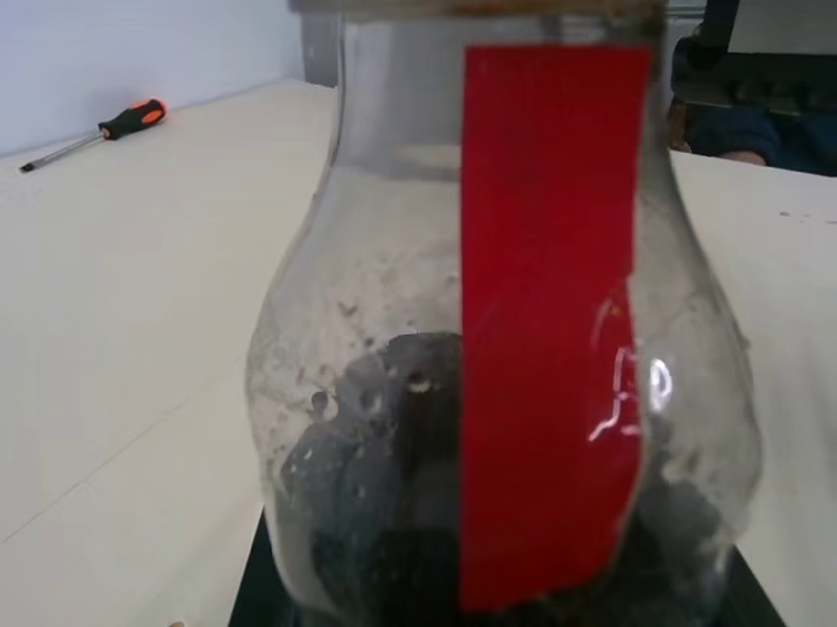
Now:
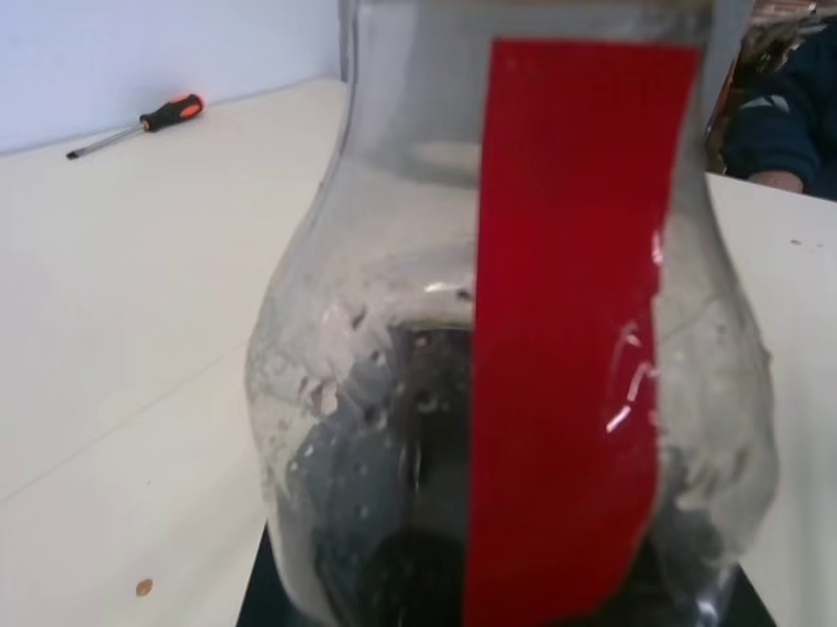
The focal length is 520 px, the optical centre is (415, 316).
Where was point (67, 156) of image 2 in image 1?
[21, 168]
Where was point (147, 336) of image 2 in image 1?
[133, 352]
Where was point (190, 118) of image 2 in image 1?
[152, 124]
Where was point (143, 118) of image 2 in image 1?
[101, 126]
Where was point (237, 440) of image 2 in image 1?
[250, 458]
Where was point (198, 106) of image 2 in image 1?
[160, 112]
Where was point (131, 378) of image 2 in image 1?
[121, 399]
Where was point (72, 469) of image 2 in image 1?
[65, 506]
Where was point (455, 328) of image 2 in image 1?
moved
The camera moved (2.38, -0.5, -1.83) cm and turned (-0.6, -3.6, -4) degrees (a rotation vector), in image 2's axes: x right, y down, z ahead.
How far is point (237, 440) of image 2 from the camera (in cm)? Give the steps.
Match in image 1: (250, 458)
Lens distortion: small
With the camera's turn undone = (250, 458) rotated by (0.6, 3.6, 4) degrees = (277, 439)
Shift in x = 277 - 237 = 40 px
Pixels from centre = 277 - 415 = -138 px
Depth = (focal length * move right - pixels from centre * move ahead) / shift = (520 * 2.38 - (-138) * (-1.83)) / 40 = (1237.6 - 252.54) / 40 = 985.06 / 40 = 24.6 cm
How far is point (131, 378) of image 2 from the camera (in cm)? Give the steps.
Match in image 1: (121, 399)
Lens distortion: small
With the camera's turn undone = (121, 399) rotated by (0.6, 3.6, 4) degrees = (158, 372)
Shift in x = 158 - 131 = 27 px
Pixels from centre = 158 - 415 = -257 px
Depth = (focal length * move right - pixels from centre * move ahead) / shift = (520 * 2.38 - (-257) * (-1.83)) / 27 = (1237.6 - 470.31) / 27 = 767.29 / 27 = 28.4 cm
